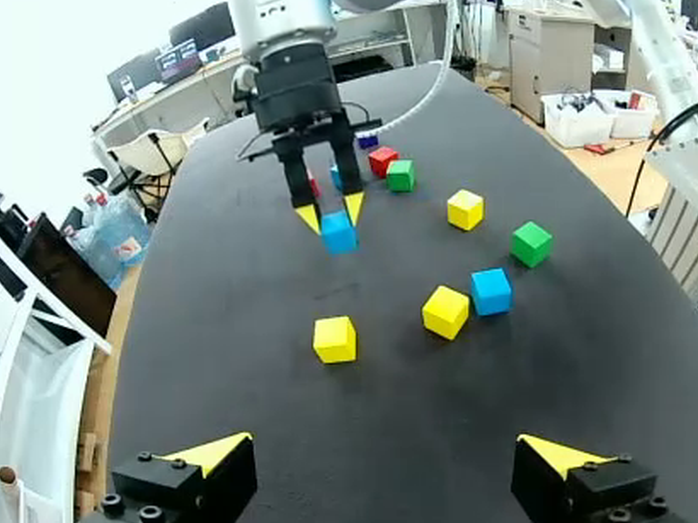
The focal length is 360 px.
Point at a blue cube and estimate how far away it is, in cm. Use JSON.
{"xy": [492, 293], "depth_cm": 30.5}
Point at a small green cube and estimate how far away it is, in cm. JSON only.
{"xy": [402, 172], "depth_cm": 43.5}
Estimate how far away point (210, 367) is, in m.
0.351
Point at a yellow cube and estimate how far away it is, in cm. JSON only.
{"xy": [446, 305], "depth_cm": 30.6}
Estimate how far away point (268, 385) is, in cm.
32.6
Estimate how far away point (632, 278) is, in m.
0.317
